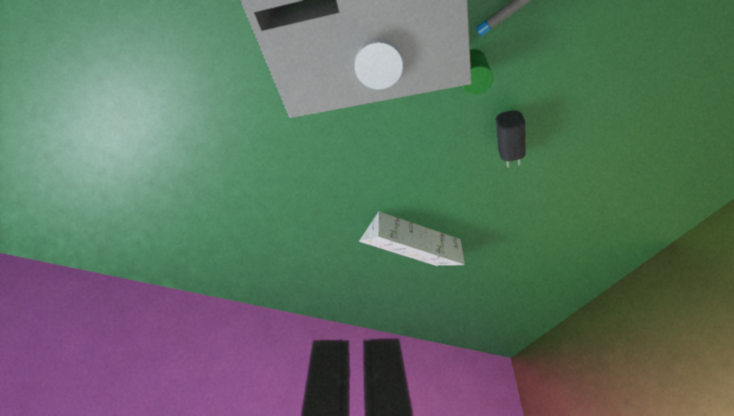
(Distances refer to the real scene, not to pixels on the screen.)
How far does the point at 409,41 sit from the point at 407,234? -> Roughly 29.8 centimetres
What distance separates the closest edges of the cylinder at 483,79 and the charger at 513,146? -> Roughly 5.5 centimetres
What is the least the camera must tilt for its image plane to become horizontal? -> Roughly 45°
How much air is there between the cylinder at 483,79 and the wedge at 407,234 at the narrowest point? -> Roughly 22.8 centimetres
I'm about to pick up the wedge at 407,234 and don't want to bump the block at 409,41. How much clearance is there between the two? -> Roughly 21.5 centimetres
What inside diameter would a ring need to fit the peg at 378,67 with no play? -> Roughly 4.0 centimetres
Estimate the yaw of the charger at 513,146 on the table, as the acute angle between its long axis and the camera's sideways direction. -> Roughly 74°
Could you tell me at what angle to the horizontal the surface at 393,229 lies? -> Roughly 90°
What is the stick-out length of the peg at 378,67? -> Roughly 1.0 centimetres
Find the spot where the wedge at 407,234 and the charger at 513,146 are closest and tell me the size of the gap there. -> Roughly 16.0 centimetres
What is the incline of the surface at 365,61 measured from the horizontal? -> Roughly 0°
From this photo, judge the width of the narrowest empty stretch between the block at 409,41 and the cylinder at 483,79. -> Roughly 0.5 centimetres
